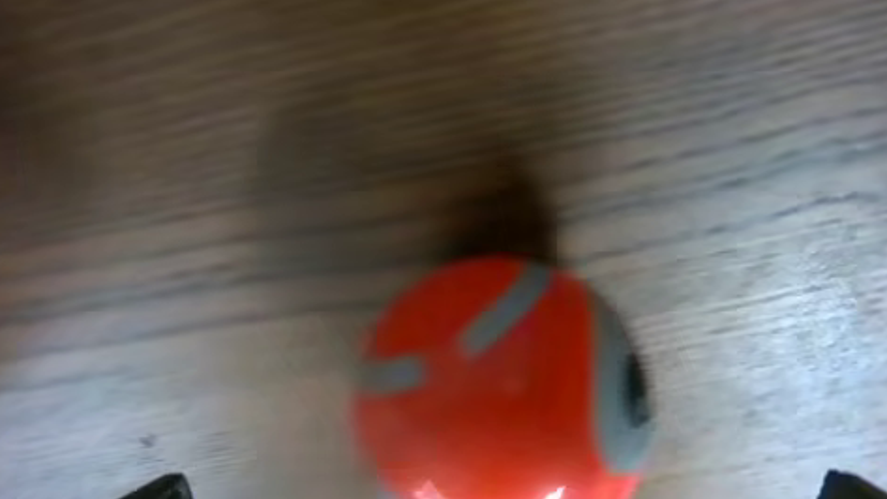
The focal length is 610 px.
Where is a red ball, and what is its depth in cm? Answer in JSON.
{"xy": [503, 417], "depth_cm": 9.2}
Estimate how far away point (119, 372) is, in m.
0.152
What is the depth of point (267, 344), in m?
0.148
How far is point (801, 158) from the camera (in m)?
0.127
